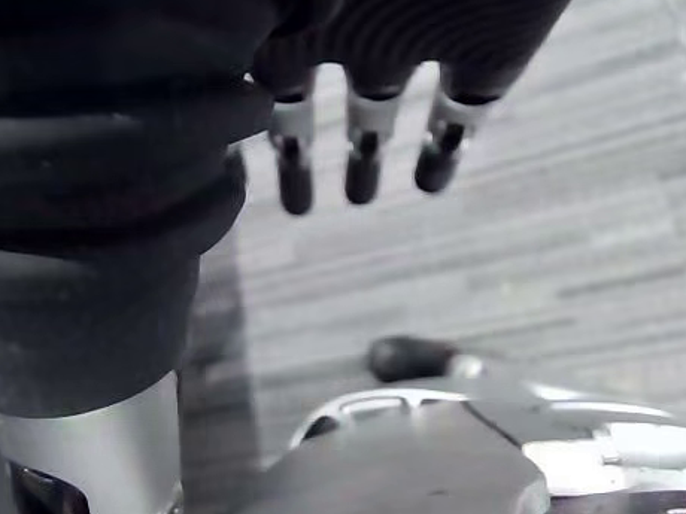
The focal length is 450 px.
How far into the scene is the spot at pixel <284, 417>, counting from the camera (millimetres)? Answer in JSON. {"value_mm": 606}
Depth estimate for the spot at pixel <407, 248>, please. Measure in millimetres. Answer in JSON. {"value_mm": 602}
Using depth, how far is the spot at pixel <533, 102> from the spot at pixel <284, 417> (millimetres)? Answer in JSON. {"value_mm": 533}
Tell me the distance between the spot at pixel <407, 248> and the spot at pixel <449, 292>. Measure in millimetres. Answer in JSON. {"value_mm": 79}
How far is the spot at pixel <222, 438> from me, looking through this camera (millimetres)? Answer in JSON. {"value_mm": 621}
So how far away from us is the spot at pixel <521, 195> in this picture (millimetres)? Answer in JSON. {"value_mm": 582}
The spot at pixel <533, 102> closer than 1000 mm to the lens? Answer in JSON. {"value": true}
